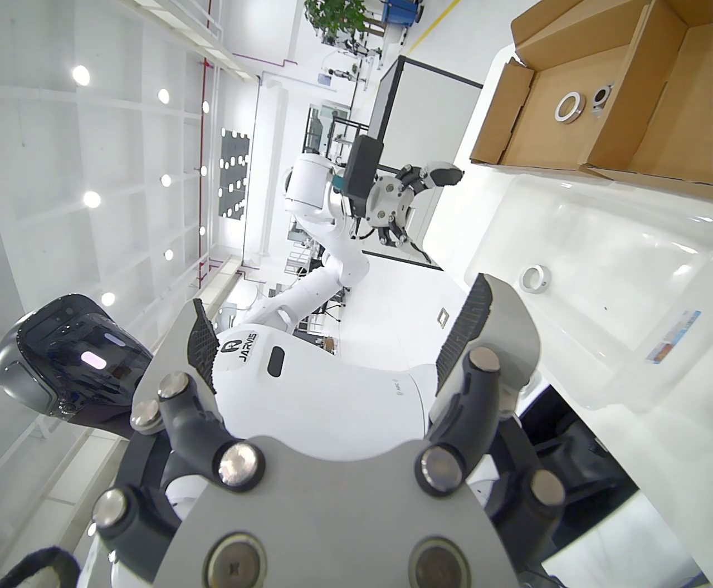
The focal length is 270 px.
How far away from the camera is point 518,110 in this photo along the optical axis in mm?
554

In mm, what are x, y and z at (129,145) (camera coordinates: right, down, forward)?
(-3155, -2103, 3852)

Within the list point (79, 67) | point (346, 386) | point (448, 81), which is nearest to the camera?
point (346, 386)

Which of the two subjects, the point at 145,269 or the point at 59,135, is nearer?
the point at 59,135

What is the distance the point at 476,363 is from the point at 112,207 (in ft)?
17.010

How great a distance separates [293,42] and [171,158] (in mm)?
3151

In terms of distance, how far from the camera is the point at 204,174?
18.855ft

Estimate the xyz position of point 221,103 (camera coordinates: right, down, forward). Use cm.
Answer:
(-248.2, -379.5, 541.2)

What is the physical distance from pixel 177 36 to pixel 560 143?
19.504ft

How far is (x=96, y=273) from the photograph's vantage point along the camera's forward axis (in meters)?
3.787

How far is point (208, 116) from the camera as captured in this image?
17.599 feet

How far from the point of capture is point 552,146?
456 millimetres

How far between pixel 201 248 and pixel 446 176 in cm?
701.6

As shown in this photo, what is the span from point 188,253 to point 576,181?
6683 millimetres

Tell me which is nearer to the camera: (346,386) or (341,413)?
(341,413)

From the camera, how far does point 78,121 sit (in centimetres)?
302.8

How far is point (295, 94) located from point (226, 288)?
436.9cm

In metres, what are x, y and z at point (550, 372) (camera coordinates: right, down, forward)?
(0.319, 0.132, 0.388)

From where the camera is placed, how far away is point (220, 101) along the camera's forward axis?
5.387 m

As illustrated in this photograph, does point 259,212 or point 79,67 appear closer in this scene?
point 79,67

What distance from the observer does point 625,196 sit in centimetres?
32.0

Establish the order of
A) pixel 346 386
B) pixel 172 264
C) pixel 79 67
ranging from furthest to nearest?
pixel 172 264, pixel 79 67, pixel 346 386

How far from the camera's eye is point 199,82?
500.8cm
